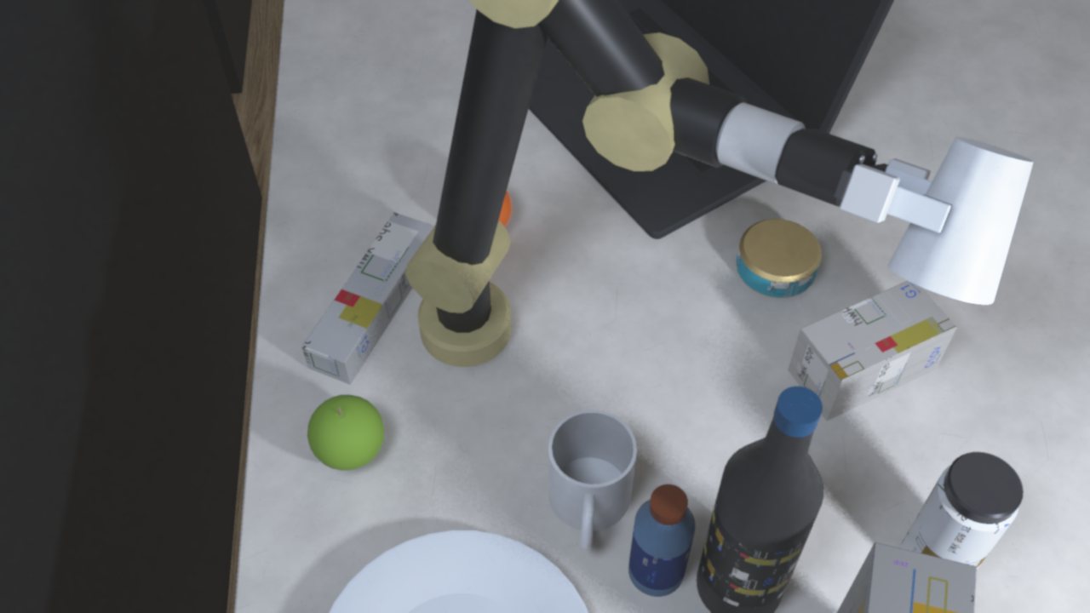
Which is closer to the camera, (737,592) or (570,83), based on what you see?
(737,592)

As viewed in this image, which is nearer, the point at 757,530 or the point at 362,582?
the point at 757,530

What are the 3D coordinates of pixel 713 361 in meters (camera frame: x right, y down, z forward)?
(0.168, 0.055, 1.147)

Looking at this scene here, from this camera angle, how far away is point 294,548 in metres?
1.029

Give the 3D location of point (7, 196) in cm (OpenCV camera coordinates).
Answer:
(-51.2, -10.5, 109.1)

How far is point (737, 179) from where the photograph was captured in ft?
4.188

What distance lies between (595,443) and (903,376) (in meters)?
0.312

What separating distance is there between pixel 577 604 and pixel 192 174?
1.101 metres

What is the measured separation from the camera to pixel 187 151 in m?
1.774

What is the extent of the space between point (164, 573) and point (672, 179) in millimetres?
842

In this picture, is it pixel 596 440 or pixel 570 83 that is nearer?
pixel 596 440

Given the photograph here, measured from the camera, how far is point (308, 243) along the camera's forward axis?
1239 millimetres

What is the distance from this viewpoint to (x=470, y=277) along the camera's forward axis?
1.035 m

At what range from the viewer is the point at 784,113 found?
1332 mm

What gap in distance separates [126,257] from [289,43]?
33.7cm

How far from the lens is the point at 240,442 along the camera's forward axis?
1999 millimetres

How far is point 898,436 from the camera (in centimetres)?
109.6
